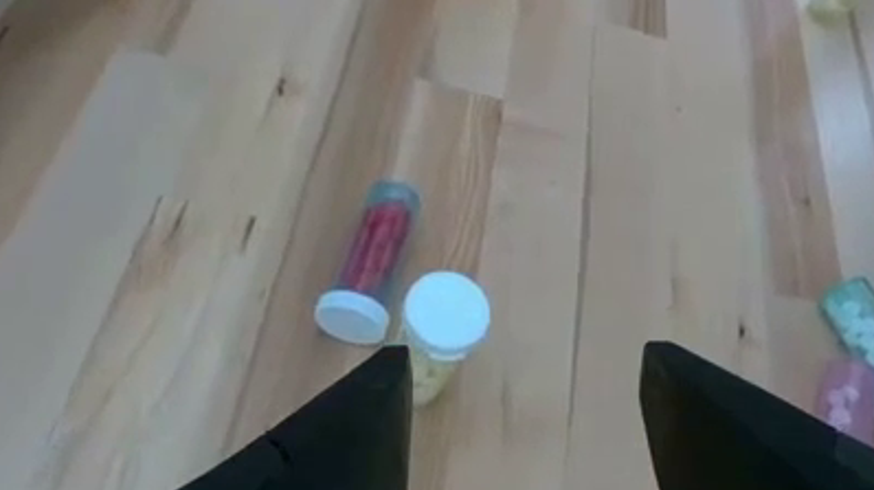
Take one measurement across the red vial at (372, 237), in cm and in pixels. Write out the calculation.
Real size ~ 6.8 cm
Endpoints: (345, 342), (387, 180)
Size in the image = sqrt((387 - 345)**2 + (342 - 180)**2) = 167 px
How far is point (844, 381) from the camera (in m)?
0.298
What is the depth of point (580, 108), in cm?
36.0
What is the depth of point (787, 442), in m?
0.072
